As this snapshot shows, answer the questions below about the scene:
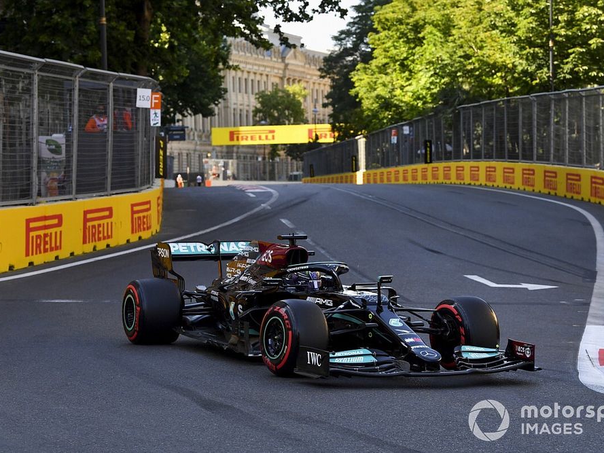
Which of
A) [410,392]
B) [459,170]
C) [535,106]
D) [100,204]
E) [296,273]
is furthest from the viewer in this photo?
[459,170]

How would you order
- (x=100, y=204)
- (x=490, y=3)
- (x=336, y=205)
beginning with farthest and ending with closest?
(x=490, y=3), (x=336, y=205), (x=100, y=204)

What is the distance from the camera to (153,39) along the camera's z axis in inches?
1424

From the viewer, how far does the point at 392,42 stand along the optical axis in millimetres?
73381

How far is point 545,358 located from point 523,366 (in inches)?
52.5

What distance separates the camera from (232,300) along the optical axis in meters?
9.29

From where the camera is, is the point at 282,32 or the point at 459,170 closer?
the point at 282,32

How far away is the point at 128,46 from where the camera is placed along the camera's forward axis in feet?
103

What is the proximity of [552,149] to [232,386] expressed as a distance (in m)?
28.6

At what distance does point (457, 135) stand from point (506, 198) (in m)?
15.9

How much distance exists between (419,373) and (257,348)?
163 cm

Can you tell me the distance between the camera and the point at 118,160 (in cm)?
2165

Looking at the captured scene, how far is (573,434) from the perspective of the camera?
624 centimetres

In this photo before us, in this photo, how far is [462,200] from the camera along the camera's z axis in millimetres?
30894

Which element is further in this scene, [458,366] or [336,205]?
[336,205]

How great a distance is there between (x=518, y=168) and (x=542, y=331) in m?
28.1

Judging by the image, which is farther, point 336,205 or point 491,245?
point 336,205

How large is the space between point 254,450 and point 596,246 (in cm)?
1518

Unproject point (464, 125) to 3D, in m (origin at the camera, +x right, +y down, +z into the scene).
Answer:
(6.56, -4.06, 46.25)

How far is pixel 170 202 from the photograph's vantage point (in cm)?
3345

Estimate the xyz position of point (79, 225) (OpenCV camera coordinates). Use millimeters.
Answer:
(-3691, -11, 19039)

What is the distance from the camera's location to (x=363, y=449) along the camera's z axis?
5872 millimetres

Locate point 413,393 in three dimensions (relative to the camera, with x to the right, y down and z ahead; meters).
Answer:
(0.73, 1.10, 7.52)
